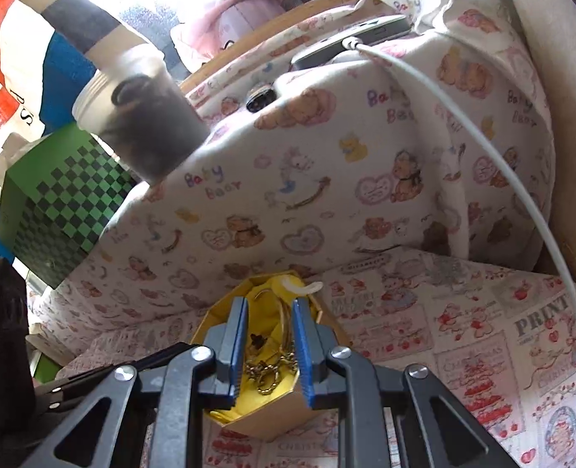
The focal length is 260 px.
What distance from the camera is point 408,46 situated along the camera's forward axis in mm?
107

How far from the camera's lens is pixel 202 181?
16.8 centimetres

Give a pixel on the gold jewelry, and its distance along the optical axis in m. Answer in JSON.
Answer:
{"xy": [266, 367], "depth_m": 0.156}

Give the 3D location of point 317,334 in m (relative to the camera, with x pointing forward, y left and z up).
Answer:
(0.091, -0.011, -0.038)

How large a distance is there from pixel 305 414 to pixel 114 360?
1.102ft

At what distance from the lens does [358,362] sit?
0.246ft

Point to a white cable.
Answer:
[514, 177]

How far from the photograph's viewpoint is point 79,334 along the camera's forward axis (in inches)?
15.93

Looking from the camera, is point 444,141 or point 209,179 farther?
point 209,179

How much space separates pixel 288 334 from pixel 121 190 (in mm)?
265

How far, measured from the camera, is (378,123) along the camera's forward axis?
0.460 feet

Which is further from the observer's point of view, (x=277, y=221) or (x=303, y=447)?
(x=277, y=221)

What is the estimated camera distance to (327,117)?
0.453ft

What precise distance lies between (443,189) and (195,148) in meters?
0.188

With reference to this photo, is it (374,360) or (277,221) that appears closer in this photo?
(374,360)

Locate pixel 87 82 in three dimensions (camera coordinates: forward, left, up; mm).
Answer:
(164, 197, 155)

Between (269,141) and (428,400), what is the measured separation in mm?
149

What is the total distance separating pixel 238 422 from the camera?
0.112 metres

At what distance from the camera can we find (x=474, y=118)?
0.126 meters
